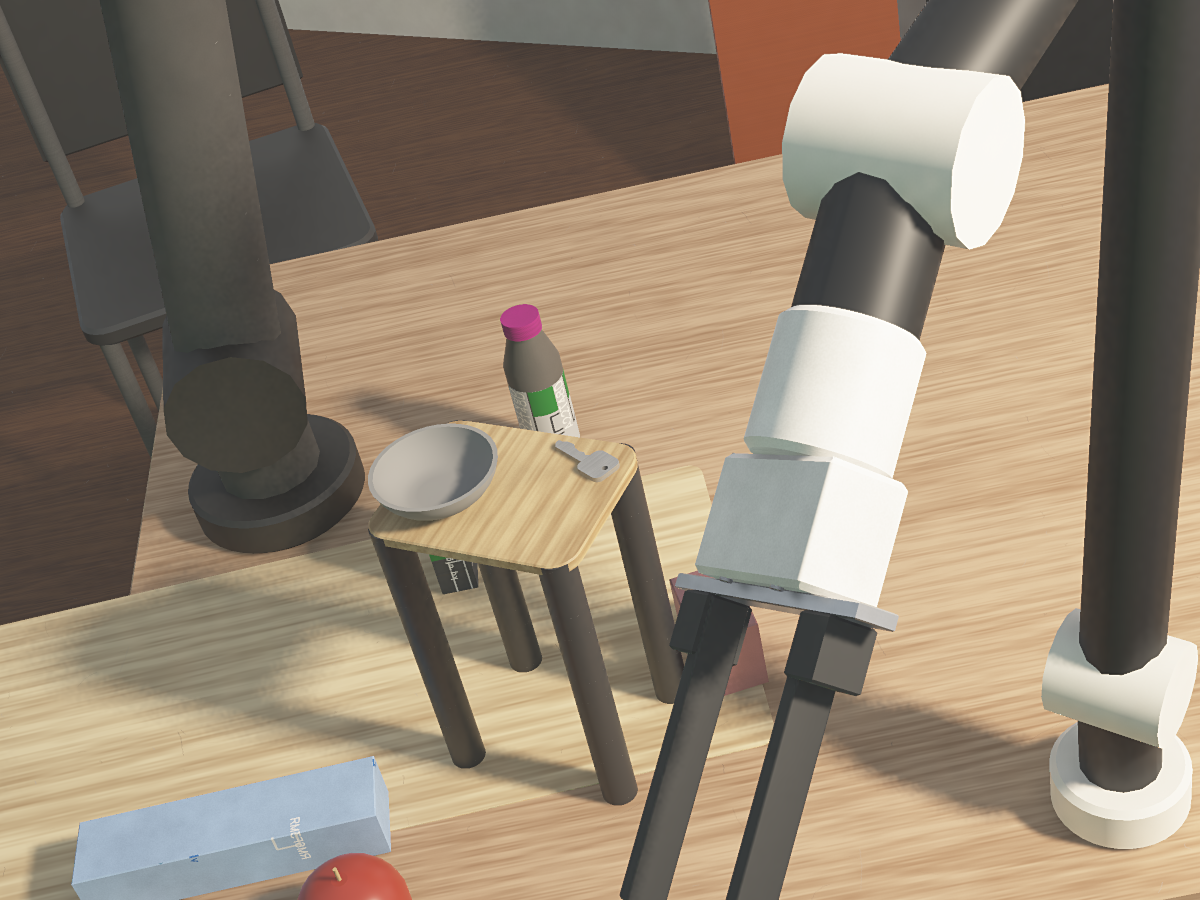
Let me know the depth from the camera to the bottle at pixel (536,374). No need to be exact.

136 cm.

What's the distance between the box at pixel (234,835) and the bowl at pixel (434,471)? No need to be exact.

27 cm.

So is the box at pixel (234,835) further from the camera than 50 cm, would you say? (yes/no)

Yes.

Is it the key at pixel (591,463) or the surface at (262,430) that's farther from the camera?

The surface at (262,430).

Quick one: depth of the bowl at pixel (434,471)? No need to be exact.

110 cm.

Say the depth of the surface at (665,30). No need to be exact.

377 cm.

